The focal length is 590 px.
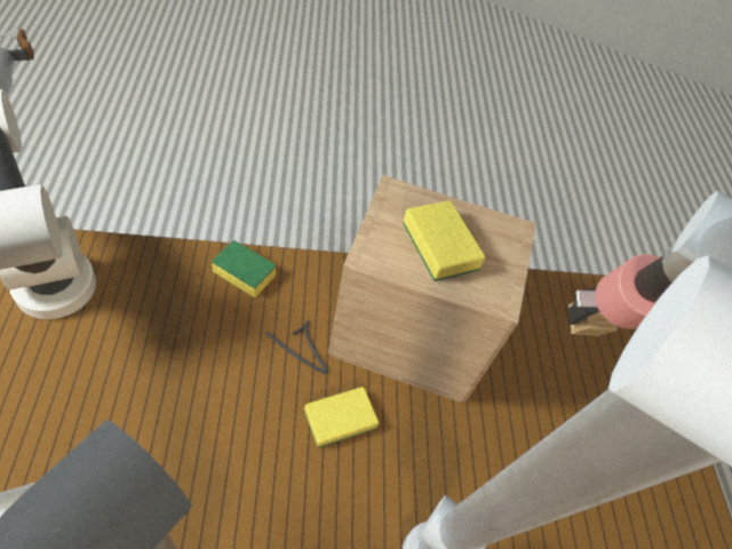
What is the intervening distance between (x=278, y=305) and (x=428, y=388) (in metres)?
0.31

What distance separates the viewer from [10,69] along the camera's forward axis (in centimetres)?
107.0

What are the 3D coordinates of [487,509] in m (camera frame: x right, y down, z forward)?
(0.103, 0.199, 0.505)

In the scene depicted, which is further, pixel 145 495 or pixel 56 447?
pixel 56 447

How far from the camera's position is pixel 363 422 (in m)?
0.95

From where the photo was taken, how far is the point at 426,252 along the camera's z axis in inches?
33.04

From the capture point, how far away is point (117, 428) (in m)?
0.33

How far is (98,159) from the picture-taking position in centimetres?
246.0

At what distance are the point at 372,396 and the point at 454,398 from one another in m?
0.14

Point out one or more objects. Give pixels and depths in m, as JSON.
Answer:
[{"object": "sponge", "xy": [443, 240], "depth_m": 0.843}]

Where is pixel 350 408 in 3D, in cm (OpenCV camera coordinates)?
(-2.5, 21.9, 96.1)

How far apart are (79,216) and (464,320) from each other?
76.01 inches

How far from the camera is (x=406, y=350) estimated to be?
949 millimetres

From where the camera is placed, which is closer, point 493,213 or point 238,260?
point 493,213

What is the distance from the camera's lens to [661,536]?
93.7cm

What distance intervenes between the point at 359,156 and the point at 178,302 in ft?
5.77

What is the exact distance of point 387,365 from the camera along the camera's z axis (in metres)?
1.00

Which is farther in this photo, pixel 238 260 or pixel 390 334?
pixel 238 260
